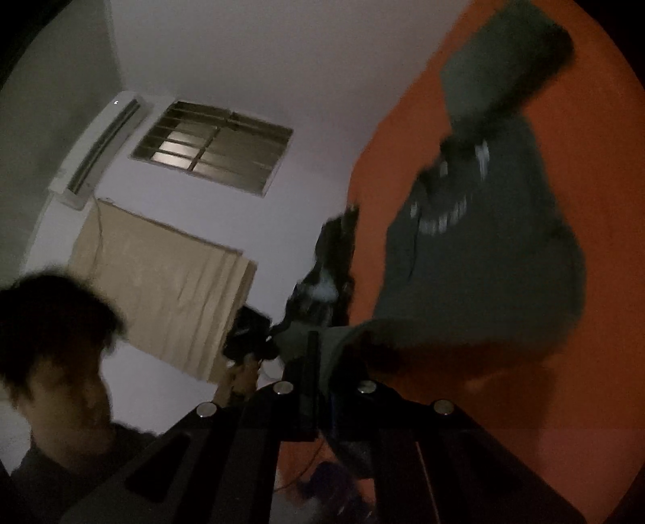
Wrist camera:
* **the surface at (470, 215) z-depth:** 35.3 cm
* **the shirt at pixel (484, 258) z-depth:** 29.9 cm
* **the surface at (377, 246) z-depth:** 70.6 cm
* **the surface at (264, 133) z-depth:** 133.4 cm
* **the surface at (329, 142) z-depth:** 142.2 cm
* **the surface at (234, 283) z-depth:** 106.6 cm
